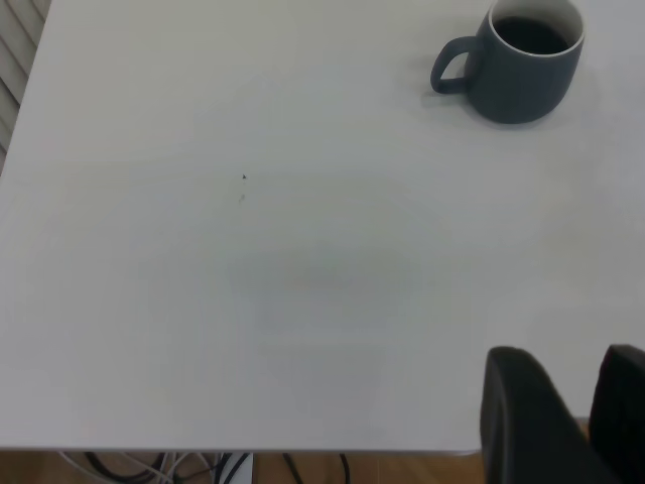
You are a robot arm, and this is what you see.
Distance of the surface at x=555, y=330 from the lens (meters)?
0.486 meters from the camera.
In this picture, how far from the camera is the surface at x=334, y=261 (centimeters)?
That's 51.7 centimeters.
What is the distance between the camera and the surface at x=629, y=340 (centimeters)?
48.1 centimeters or so.
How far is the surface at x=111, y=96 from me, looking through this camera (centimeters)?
Somewhere near 60.1 centimeters.
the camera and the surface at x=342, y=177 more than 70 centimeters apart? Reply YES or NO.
NO.
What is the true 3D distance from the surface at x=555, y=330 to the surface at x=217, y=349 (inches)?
I get 10.4 inches.
